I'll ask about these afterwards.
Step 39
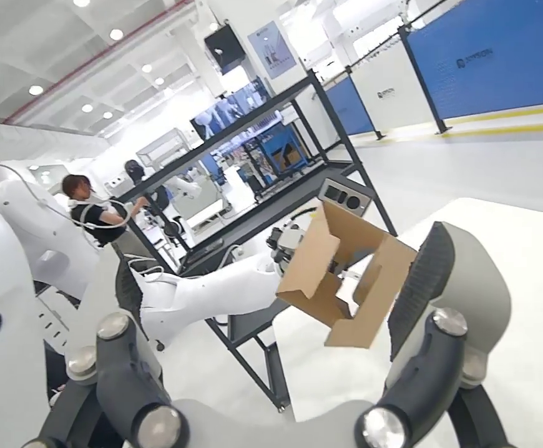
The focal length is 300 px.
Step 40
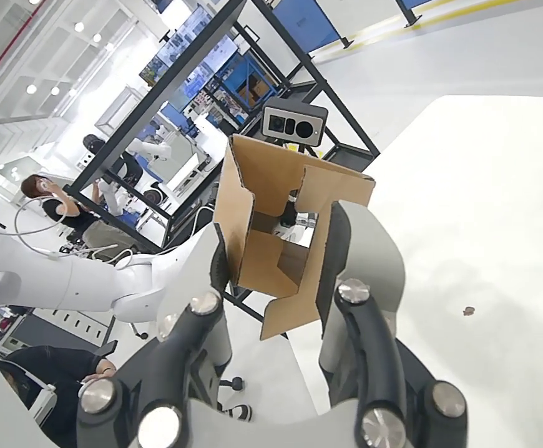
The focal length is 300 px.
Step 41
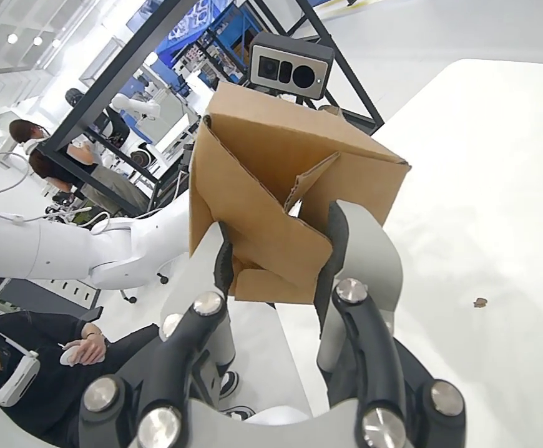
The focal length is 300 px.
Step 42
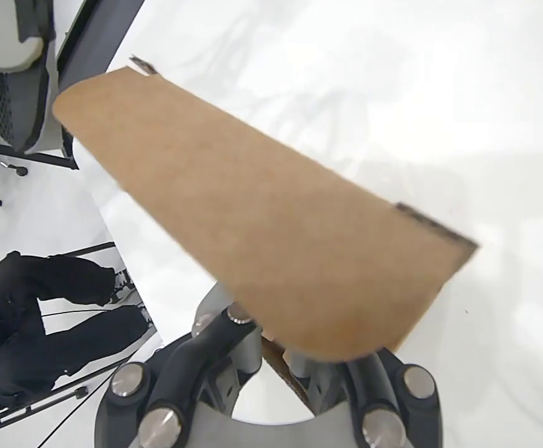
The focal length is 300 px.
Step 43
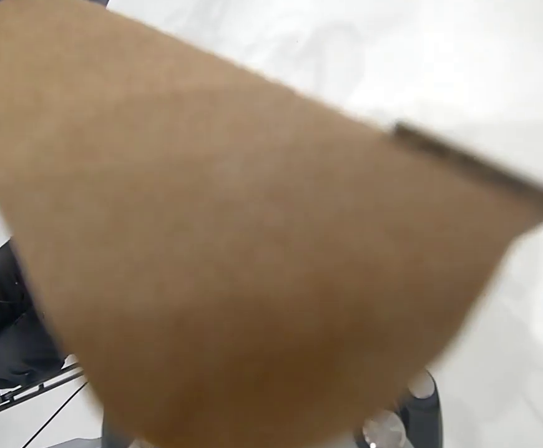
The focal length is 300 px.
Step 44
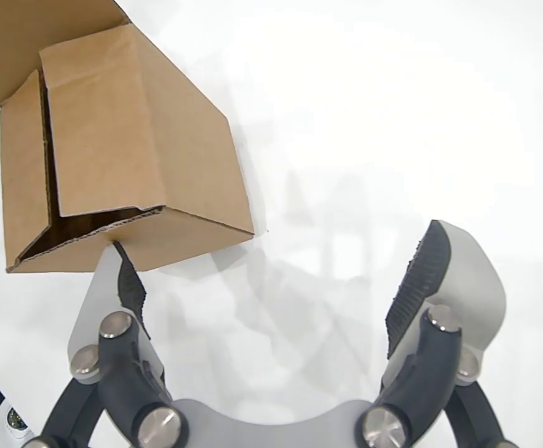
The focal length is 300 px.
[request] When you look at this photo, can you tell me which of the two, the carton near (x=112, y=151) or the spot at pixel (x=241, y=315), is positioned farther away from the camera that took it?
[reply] The spot at pixel (x=241, y=315).
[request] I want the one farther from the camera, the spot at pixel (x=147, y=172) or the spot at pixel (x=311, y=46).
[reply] The spot at pixel (x=311, y=46).
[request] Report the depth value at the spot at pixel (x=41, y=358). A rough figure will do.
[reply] 23 cm.
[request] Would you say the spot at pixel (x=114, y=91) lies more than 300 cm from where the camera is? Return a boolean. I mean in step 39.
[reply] True
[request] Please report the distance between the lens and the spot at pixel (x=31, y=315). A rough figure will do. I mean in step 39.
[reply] 32 cm.
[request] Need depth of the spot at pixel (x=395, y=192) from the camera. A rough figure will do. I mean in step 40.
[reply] 57 cm.
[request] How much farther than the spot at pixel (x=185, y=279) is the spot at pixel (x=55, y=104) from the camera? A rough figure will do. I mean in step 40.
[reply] 529 cm.
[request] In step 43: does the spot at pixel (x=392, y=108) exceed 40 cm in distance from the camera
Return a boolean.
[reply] False
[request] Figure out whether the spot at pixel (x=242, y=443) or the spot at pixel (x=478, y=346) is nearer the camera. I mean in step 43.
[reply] The spot at pixel (x=242, y=443).
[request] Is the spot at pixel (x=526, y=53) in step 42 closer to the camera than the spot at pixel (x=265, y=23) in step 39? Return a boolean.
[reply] True
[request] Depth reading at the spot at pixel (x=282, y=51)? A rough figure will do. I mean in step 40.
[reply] 349 cm.
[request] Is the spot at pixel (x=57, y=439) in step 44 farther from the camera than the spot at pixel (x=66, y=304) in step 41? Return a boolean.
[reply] False
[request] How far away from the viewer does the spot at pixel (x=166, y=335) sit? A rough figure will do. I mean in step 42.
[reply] 31 cm.
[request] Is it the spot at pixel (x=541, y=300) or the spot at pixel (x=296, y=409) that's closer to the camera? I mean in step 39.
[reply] The spot at pixel (x=541, y=300).
